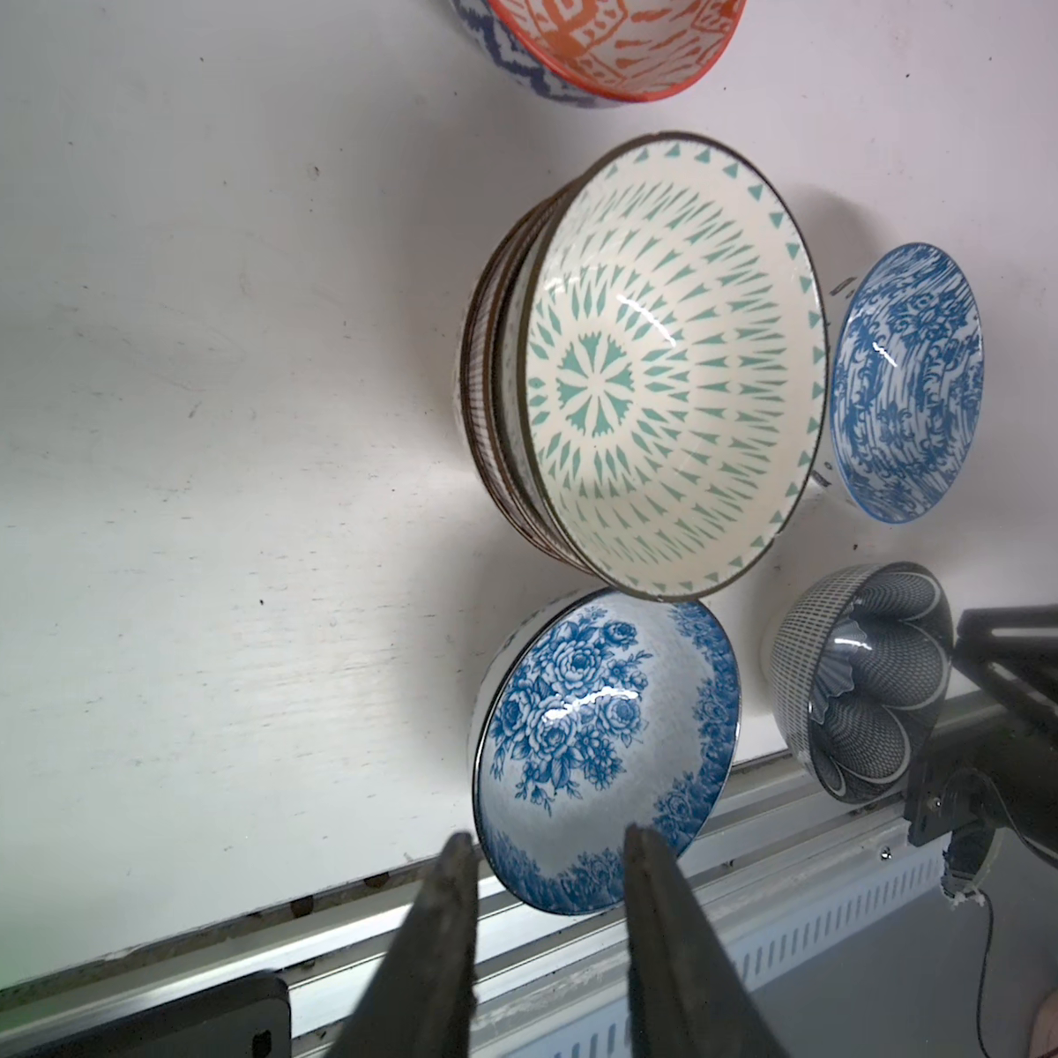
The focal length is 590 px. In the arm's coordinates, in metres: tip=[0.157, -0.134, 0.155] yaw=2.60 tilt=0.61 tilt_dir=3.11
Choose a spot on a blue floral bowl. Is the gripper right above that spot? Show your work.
Blue floral bowl: pixel (607, 718)
Spot straight below the gripper: (350, 603)
Offset right in the picture ≈ 0.105 m
Offset up in the picture ≈ -0.064 m
Picture right, in the arm's axes = (cos(yaw), sin(yaw)) = (cos(2.60), sin(2.60)) = (-0.857, 0.516)
Picture up, in the arm's axes = (-sin(yaw), cos(yaw)) = (-0.516, -0.857)
Move = offset right * picture right + offset up * picture up = 0.105 * (-0.857, 0.516) + (-0.064) * (-0.516, -0.857) = (-0.057, 0.109) m
Target = tip + move = (0.157, -0.134) + (-0.057, 0.109) = (0.100, -0.025) m
Distance to move = sqrt((-0.057)^2 + 0.109^2) = 0.123 m
Lined up (within 0.02 m)? 0.123 >= 0.02, so no
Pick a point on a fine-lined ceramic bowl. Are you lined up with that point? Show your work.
Fine-lined ceramic bowl: pixel (912, 354)
Spot straight below the gripper: (350, 603)
Offset right in the picture ≈ 0.285 m
Offset up in the picture ≈ 0.091 m
Picture right, in the arm's axes = (cos(yaw), sin(yaw)) = (cos(2.60), sin(2.60)) = (-0.857, 0.516)
Picture up, in the arm's axes = (-sin(yaw), cos(yaw)) = (-0.516, -0.857)
Move = offset right * picture right + offset up * picture up = 0.285 * (-0.857, 0.516) + 0.091 * (-0.516, -0.857) = (-0.291, 0.069) m
Target = tip + move = (0.157, -0.134) + (-0.291, 0.069) = (-0.134, -0.065) m
Distance to move = sqrt((-0.291)^2 + 0.069^2) = 0.299 m
Lined up (within 0.02 m)? 0.299 >= 0.02, so no
